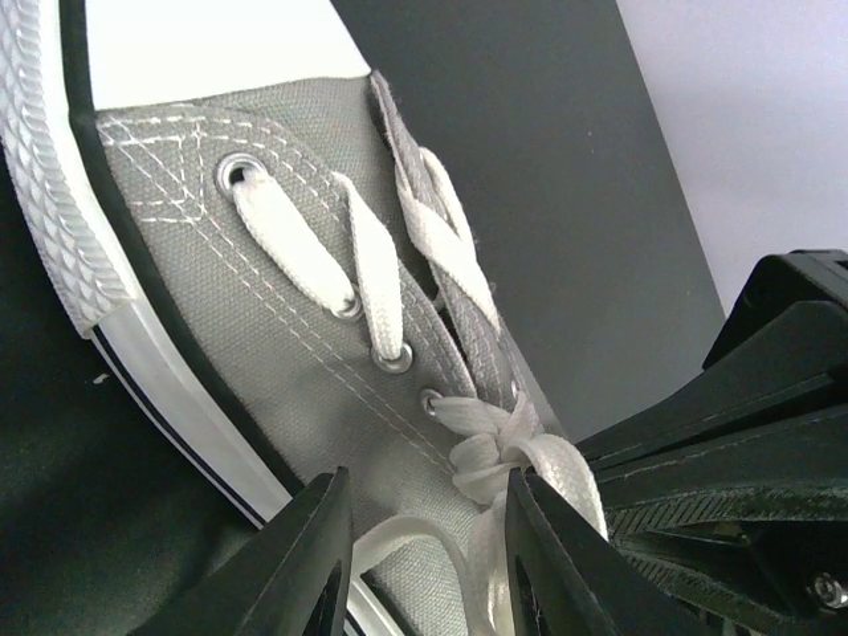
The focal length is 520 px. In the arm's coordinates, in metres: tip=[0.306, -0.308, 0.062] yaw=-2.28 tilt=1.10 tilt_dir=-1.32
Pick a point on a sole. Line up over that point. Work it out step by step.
Sole: pixel (115, 298)
Spot straight below the gripper: (263, 505)
Offset right in the picture ≈ -0.049 m
Offset up in the picture ≈ 0.034 m
Picture right, in the arm's axes = (cos(yaw), sin(yaw)) = (cos(-2.28), sin(-2.28)) = (-0.651, -0.759)
Picture up, in the arm's axes = (-sin(yaw), cos(yaw)) = (0.759, -0.651)
Move = offset right · picture right + offset up · picture up = -0.049 · (-0.651, -0.759) + 0.034 · (0.759, -0.651) = (0.058, 0.015) m
Goal = tip + move = (0.306, -0.308) + (0.058, 0.015) = (0.364, -0.293) m
Distance to move = √(0.058² + 0.015²) = 0.060 m
Already lined up (within 0.02 m)? 0.060 ≥ 0.02, so no
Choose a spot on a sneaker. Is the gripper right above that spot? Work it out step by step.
Sneaker: pixel (257, 248)
Spot straight below the gripper: (263, 505)
Offset right in the picture ≈ -0.031 m
Offset up in the picture ≈ 0.046 m
Picture right, in the arm's axes = (cos(yaw), sin(yaw)) = (cos(-2.28), sin(-2.28)) = (-0.651, -0.759)
Picture up, in the arm's axes = (-sin(yaw), cos(yaw)) = (0.759, -0.651)
Move = offset right · picture right + offset up · picture up = -0.031 · (-0.651, -0.759) + 0.046 · (0.759, -0.651) = (0.055, -0.006) m
Goal = tip + move = (0.306, -0.308) + (0.055, -0.006) = (0.361, -0.314) m
Distance to move = √(0.055² + (-0.006)²) = 0.055 m
Lined up (within 0.02 m)? 0.055 ≥ 0.02, so no
